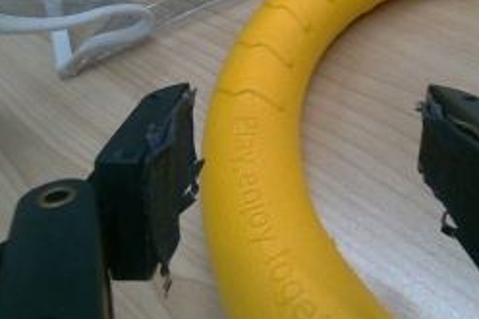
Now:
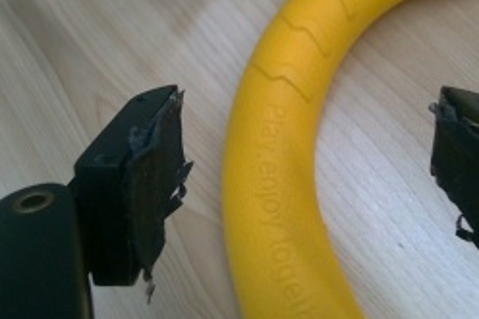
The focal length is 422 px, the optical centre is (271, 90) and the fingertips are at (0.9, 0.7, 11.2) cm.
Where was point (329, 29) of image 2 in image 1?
[287, 42]
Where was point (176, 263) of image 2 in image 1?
out of view
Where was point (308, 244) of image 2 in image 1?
[312, 253]
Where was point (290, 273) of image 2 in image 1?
[297, 289]
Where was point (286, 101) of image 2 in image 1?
[256, 112]
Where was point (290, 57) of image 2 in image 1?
[252, 71]
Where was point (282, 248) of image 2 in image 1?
[281, 263]
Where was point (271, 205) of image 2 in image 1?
[258, 218]
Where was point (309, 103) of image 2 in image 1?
[282, 111]
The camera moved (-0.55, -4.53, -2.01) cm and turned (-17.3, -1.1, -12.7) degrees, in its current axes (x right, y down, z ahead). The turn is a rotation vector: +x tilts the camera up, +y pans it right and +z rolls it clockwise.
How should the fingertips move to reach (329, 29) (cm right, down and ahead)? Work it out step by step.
In image 1: (287, 42)
Lens distortion: small
Without the rotation = (287, 42) rotated by (17.3, 1.1, 12.7) degrees = (323, -89)
Parallax in y = -89 - 29 = -118 px
Pixels from centre = -89 - 90 = -179 px
Depth = (focal length * move down - pixels from centre * move ahead) / parallax = (422 * (-4.53) - (-179) * (-2.01)) / (-118) = (-1911.66 - 359.79) / (-118) = -2271.45 / (-118) = 19.2 cm
Right of the camera = (x - centre x) * depth / focal length = (329 - 271) * 19.2 / 422 = 2.6 cm
Down from the camera = (y - centre y) * depth / focal length = (29 - 90) * 19.2 / 422 = -2.8 cm
Offset = (right, down, depth) - fingertips = (2.6, -2.8, 19.2) - (0.9, 0.7, 11.2) = (1.7, -3.5, 8.0) cm
Between the fingers? no
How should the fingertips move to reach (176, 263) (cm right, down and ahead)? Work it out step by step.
In image 1: out of view, so can't triangulate
Estimated depth ~ 18.9 cm
Right of the camera = (x - centre x) * depth / focal length = (176 - 271) * 18.9 / 422 = -4.3 cm
Down from the camera = (y - centre y) * depth / focal length = (263 - 90) * 18.9 / 422 = 7.7 cm
Offset = (right, down, depth) - fingertips = (-4.3, 7.7, 18.9) - (0.9, 0.7, 11.2) = (-5.2, 7.0, 7.7) cm
Between the fingers? no
